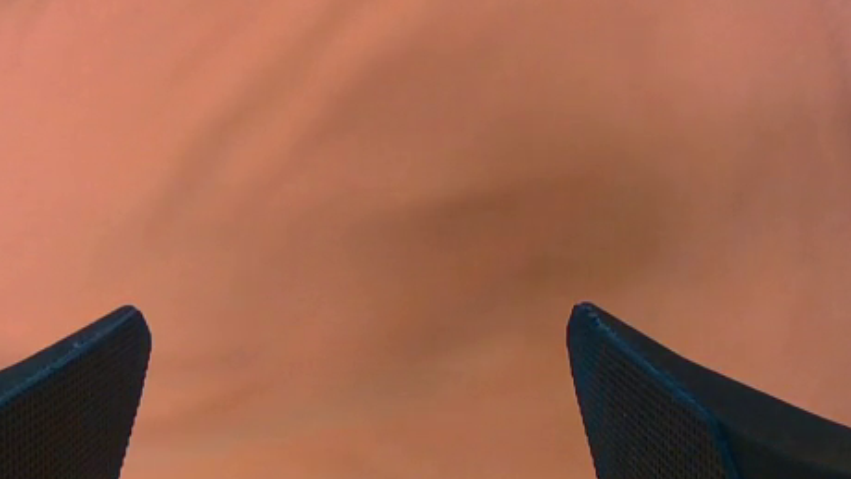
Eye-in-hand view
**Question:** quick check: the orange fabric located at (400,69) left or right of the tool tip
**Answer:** Right

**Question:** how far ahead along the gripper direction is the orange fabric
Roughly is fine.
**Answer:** ~82 millimeters

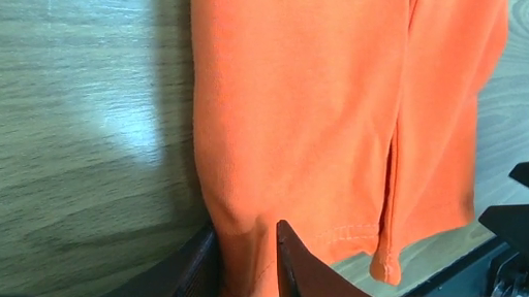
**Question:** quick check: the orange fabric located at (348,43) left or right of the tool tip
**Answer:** Right

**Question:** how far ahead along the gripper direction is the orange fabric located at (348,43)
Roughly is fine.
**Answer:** ~61 millimeters

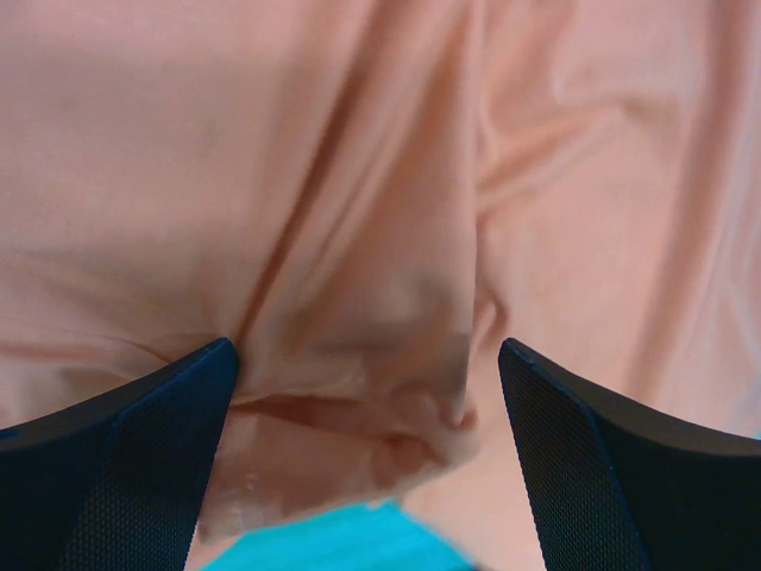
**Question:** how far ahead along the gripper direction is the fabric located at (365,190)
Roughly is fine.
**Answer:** ~39 millimeters

